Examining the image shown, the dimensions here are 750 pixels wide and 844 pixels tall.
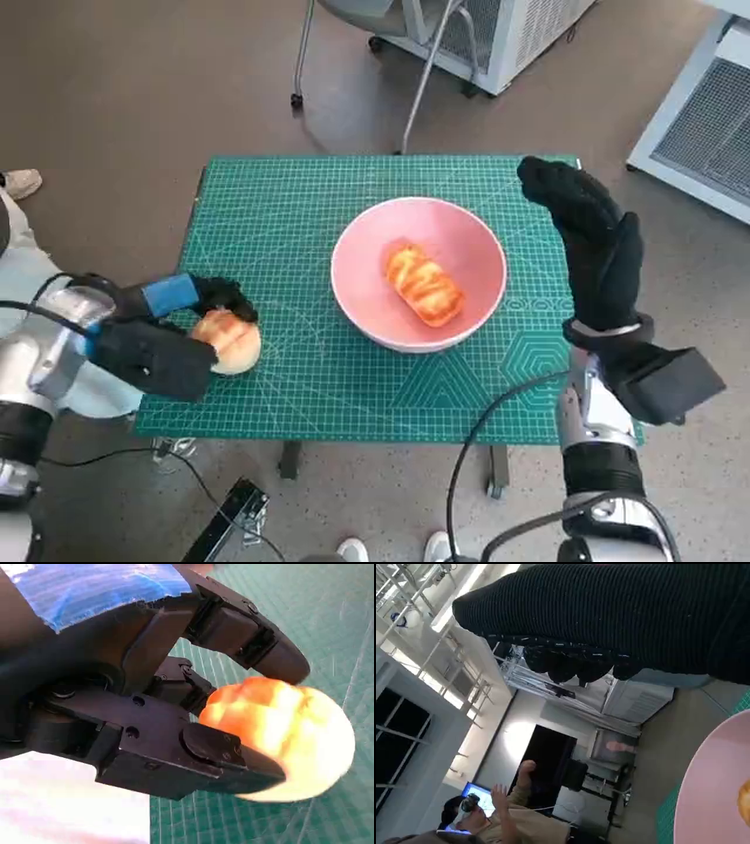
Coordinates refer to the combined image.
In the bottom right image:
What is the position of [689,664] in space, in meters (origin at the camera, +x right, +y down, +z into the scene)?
(0.040, -0.012, 0.073)

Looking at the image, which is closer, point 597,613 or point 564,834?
point 597,613

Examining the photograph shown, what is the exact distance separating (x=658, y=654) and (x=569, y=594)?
3.6 centimetres

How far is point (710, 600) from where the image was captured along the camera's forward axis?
63mm

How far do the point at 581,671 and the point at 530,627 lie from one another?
6.2cm

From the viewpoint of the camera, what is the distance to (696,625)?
0.066m

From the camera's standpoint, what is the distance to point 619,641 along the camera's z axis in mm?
78

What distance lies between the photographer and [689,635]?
0.223 feet

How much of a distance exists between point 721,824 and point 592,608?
0.261 metres

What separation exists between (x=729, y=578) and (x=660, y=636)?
21 mm

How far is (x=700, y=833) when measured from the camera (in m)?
0.235

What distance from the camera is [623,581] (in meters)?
0.075

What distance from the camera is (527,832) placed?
4.075 feet

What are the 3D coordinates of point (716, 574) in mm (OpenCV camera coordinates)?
(41, -34, 62)

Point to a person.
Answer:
(533, 824)

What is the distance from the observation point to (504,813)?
1.185 meters

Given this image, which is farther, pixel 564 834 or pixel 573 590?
pixel 564 834

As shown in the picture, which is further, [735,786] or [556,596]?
[735,786]
